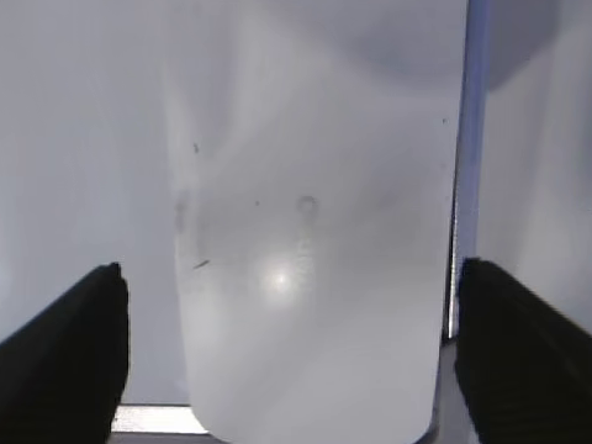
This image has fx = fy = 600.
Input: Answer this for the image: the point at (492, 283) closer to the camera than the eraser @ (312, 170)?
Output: Yes
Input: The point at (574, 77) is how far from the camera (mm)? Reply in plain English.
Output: In camera coordinates, the point at (574, 77) has a depth of 156 mm.
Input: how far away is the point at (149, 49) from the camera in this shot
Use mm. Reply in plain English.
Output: From the viewpoint of this photo, the point at (149, 49) is 159 mm away.
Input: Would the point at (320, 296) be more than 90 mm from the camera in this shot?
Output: Yes
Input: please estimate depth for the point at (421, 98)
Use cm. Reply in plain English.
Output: From the lens, the point at (421, 98) is about 13.3 cm away.
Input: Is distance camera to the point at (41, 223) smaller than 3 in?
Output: No
